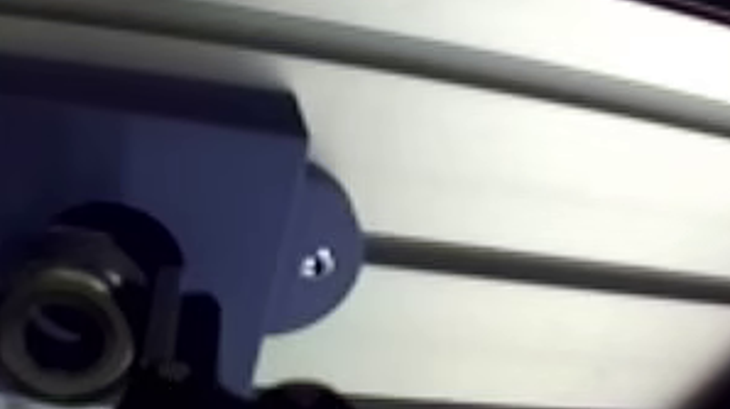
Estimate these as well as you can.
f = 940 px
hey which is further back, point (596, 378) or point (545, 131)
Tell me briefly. Point (596, 378) is further.
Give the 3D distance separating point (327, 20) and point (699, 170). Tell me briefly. 10.8 centimetres
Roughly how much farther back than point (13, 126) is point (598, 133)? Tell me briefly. Point (598, 133) is farther by 5.4 centimetres.
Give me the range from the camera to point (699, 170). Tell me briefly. Roughly 24.0 centimetres from the viewpoint.
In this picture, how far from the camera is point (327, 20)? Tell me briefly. Roughly 20.8 centimetres.
